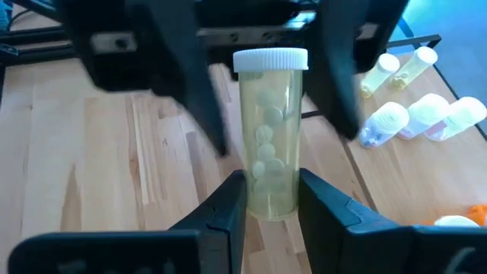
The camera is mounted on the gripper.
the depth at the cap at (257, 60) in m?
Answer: The camera is 0.087 m from the cap at (257, 60).
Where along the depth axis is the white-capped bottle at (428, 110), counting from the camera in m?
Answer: Roughly 0.279 m from the viewpoint.
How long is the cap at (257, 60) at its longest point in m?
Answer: I'd put the cap at (257, 60) at 0.027 m.
